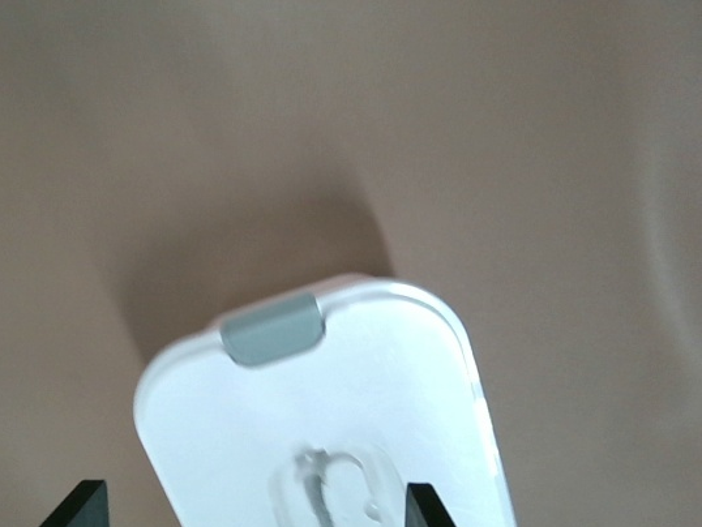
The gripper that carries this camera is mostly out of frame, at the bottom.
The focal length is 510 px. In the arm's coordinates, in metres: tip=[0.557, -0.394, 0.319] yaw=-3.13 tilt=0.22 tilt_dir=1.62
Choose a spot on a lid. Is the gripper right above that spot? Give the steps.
Lid: pixel (289, 420)
Spot straight below the gripper: (269, 339)
Offset right in the image ≈ 0.010 m
Offset up in the image ≈ -0.063 m
Image right, in the arm's axes = (cos(yaw), sin(yaw)) = (cos(-3.13), sin(-3.13)) = (-1.000, -0.012)
Image up, in the arm's axes = (-sin(yaw), cos(yaw)) = (0.012, -1.000)
Move = offset right · image right + offset up · image up = 0.010 · (-1.000, -0.012) + (-0.063) · (0.012, -1.000) = (-0.011, 0.063) m
New position = tip + move = (0.557, -0.394) + (-0.011, 0.063) = (0.546, -0.331) m
Length of the move = √((-0.011)² + 0.063²) = 0.064 m
Lined up (within 0.02 m)? 0.064 ≥ 0.02, so no
